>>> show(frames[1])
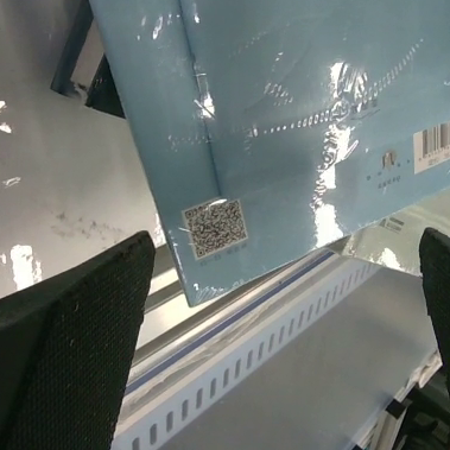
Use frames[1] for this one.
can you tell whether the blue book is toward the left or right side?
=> right
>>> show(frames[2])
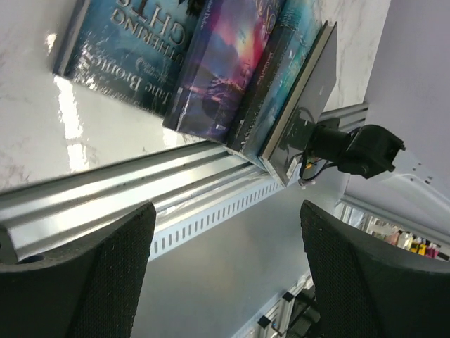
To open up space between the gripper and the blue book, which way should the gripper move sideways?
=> left
